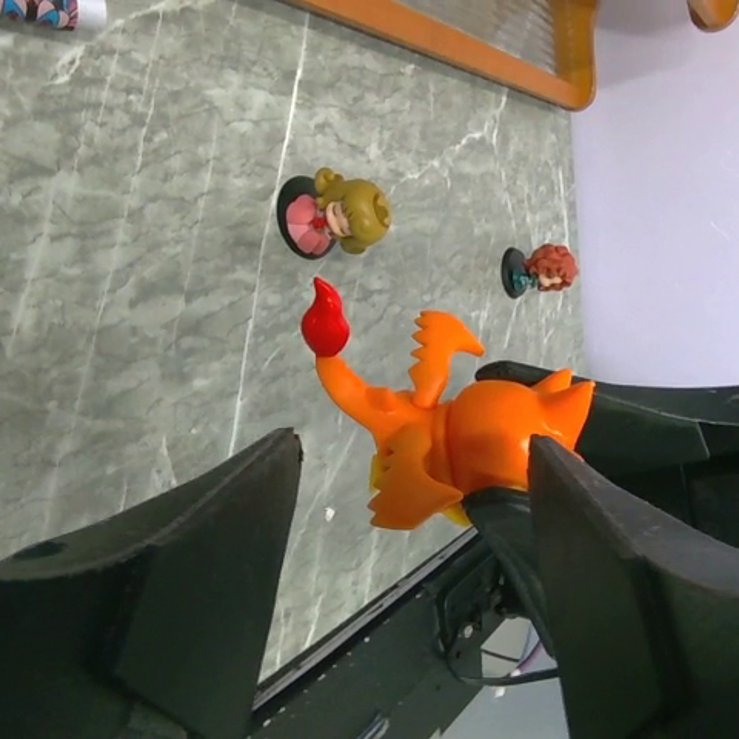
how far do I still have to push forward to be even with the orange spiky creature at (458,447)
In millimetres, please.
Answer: 9
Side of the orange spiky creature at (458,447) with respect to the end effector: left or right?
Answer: right
